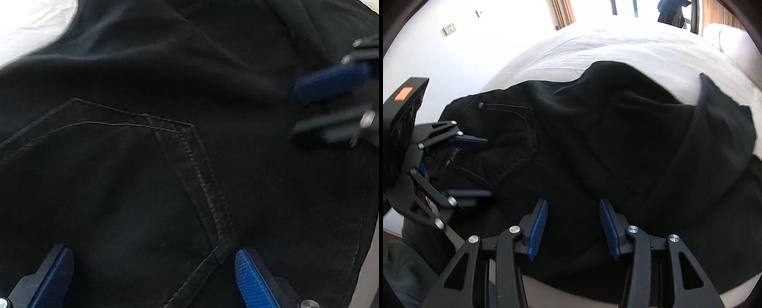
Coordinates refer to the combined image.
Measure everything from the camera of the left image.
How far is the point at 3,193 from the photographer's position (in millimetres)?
103

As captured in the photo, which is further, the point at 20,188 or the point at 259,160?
the point at 259,160

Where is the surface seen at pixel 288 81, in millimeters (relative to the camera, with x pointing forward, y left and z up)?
(186, -73, 54)

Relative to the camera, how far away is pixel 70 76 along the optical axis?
12.7cm

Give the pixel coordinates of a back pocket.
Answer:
(91, 205)

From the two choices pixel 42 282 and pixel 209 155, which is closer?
pixel 42 282

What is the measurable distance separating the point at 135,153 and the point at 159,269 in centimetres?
5.6

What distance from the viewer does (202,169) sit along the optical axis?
0.13 meters

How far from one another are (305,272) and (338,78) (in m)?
0.12

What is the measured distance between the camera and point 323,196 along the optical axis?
5.89 inches

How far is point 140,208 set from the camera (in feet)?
0.40

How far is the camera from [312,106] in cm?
18.0

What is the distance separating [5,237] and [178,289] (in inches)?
3.27

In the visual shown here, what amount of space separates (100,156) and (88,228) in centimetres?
3.5

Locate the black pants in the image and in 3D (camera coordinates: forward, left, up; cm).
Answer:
[117, 107], at (13.6, 3.7, 2.4)

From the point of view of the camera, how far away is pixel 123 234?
4.52 inches

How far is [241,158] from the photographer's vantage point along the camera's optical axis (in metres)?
0.14

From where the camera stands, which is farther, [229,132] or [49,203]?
[229,132]

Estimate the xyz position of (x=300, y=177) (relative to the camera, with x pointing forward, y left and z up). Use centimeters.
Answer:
(15.1, -6.6, -1.2)
